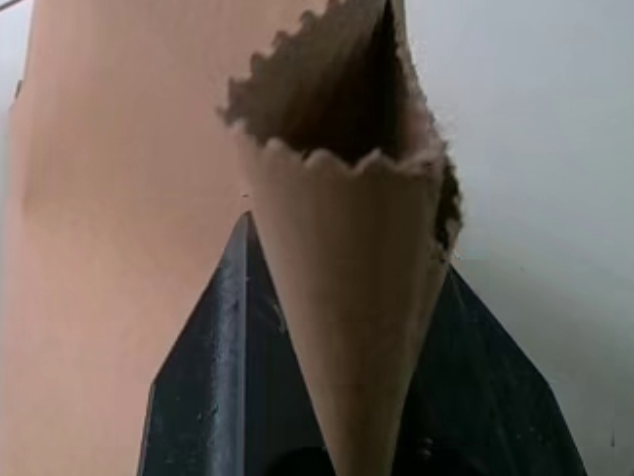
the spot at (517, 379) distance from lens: 7.1 cm
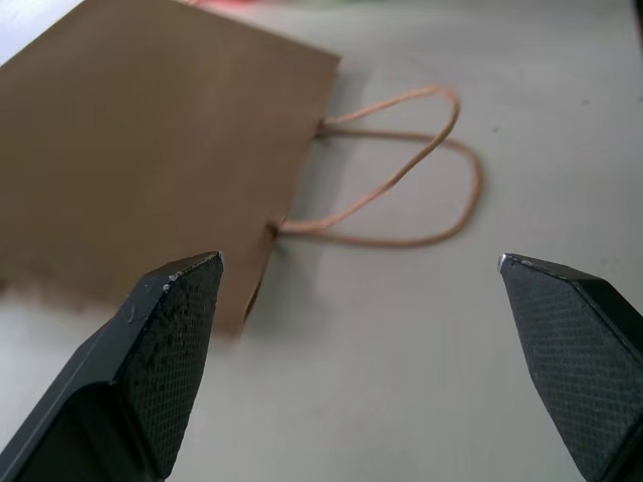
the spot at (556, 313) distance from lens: 7.8 cm
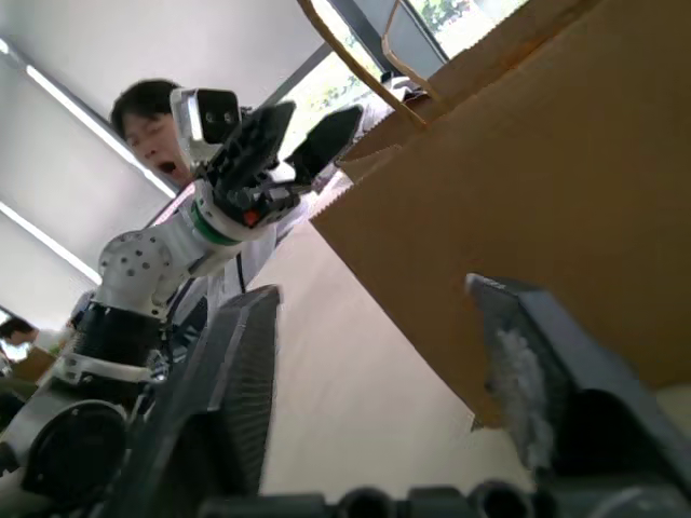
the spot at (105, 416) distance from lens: 29.9 cm
